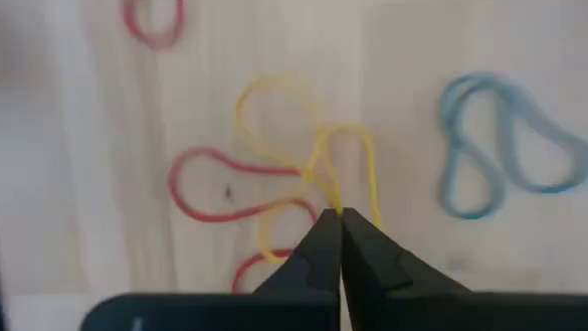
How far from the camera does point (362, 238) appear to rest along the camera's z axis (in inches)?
3.22

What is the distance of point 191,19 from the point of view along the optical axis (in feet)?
0.47

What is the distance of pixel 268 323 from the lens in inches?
1.37

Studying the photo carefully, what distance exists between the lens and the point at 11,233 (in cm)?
16.4

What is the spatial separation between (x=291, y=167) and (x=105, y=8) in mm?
108

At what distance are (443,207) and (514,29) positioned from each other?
0.283ft

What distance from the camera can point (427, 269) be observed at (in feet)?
0.21

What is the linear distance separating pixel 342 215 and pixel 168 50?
0.353ft

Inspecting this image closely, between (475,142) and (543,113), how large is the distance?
3.4 cm

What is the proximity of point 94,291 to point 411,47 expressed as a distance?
197 millimetres

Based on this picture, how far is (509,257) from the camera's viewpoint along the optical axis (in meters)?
0.16

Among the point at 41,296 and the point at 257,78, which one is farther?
the point at 41,296

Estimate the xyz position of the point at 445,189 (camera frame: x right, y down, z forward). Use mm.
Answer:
(74, 12, 157)

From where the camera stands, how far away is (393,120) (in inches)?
5.95

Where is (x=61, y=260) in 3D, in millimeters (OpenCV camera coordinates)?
(-118, 48, 166)

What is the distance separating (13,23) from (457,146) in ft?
0.68

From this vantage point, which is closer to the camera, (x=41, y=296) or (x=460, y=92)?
(x=460, y=92)

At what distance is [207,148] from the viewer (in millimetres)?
155

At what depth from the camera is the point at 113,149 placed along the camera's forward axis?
155 mm

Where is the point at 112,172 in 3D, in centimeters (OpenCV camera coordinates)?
(-8.7, 0.3, 15.7)
